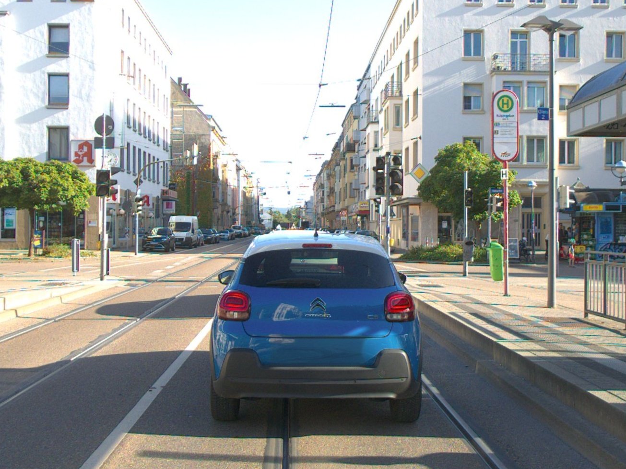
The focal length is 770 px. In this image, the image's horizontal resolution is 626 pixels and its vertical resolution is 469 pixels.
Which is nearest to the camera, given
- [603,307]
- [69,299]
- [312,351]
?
[312,351]

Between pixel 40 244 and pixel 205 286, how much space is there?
24732 millimetres

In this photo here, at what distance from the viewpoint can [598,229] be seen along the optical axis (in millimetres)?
38754

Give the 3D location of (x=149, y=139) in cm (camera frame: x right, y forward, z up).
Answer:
(-1357, 6450, 756)

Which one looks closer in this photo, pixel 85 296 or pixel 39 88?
pixel 85 296

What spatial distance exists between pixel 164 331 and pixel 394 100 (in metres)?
47.2

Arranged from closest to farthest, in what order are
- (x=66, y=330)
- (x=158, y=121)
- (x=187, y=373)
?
(x=187, y=373), (x=66, y=330), (x=158, y=121)

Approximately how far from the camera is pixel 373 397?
5.80 metres

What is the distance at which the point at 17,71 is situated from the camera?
47602 millimetres

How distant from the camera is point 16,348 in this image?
33.6ft

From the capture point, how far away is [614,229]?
38789 mm

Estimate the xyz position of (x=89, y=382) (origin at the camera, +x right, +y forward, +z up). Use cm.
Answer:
(-221, 769, -140)

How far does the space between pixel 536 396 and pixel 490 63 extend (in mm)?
44301

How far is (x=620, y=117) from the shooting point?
719 centimetres

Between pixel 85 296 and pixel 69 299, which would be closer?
pixel 69 299

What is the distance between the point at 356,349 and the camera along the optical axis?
18.9ft

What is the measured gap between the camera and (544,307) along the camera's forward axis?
12.7 m

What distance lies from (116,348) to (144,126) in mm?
55294

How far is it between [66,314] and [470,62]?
3900 cm

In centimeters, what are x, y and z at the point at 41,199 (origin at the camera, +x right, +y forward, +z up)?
(-1336, 3811, 167)

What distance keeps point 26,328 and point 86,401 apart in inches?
215

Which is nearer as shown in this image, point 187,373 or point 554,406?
point 554,406

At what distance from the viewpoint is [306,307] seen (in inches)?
229
